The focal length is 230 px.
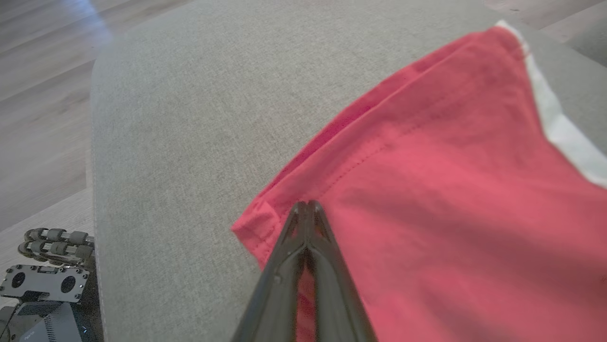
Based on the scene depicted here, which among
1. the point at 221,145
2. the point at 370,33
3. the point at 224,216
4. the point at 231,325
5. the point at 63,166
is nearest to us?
the point at 231,325

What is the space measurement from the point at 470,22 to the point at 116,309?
0.379 metres

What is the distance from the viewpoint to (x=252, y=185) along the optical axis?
0.496ft

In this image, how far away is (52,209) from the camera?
22.22 inches

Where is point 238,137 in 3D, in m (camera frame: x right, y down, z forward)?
(-0.048, -0.039, 0.173)

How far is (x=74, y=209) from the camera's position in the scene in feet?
1.832

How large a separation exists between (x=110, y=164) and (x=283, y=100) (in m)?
0.161

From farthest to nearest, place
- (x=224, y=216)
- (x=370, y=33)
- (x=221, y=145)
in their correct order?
(x=370, y=33) > (x=221, y=145) > (x=224, y=216)

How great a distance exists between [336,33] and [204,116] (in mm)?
151

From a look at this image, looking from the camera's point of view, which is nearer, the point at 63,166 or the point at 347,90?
the point at 347,90

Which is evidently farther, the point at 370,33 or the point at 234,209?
the point at 370,33

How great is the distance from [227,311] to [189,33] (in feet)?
1.006

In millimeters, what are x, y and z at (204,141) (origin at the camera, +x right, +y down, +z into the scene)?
(-76, -37, 179)

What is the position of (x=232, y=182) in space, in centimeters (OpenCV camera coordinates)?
(-4.8, -0.5, 15.6)

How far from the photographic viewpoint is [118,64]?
27.7cm

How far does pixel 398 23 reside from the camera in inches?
8.95

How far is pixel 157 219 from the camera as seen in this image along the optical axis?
0.158 metres

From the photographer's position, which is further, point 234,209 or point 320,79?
point 320,79

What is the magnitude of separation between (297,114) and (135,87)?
0.191 meters

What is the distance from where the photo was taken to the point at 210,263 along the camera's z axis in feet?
0.440

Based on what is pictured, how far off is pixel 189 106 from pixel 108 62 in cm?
19.4

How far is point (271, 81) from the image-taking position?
0.199m

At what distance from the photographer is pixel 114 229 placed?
16.7 centimetres
